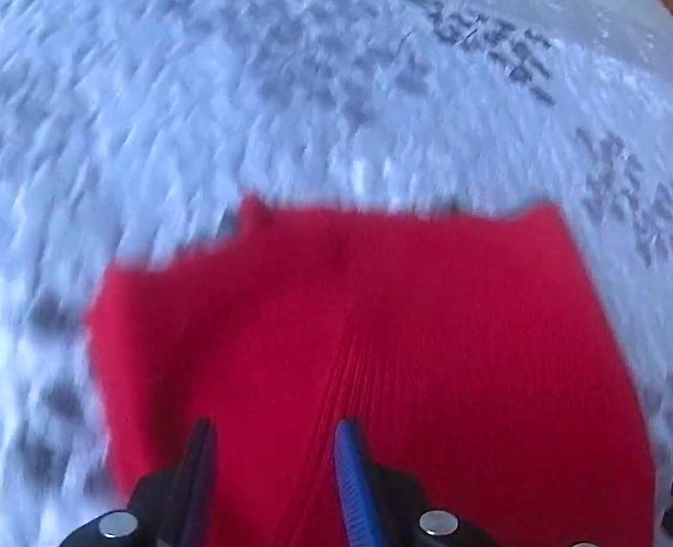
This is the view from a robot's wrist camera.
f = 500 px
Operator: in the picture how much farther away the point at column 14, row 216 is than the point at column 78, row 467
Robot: By about 1.6 in.
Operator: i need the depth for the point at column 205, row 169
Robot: Its depth is about 10.1 in.
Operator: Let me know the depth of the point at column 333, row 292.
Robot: About 8.4 in from the camera.
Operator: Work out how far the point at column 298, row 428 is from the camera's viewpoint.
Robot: Somewhere near 6.8 in.
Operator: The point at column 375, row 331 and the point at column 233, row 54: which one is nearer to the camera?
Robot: The point at column 375, row 331.
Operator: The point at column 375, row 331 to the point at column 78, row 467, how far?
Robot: Around 5.2 in, point to point.
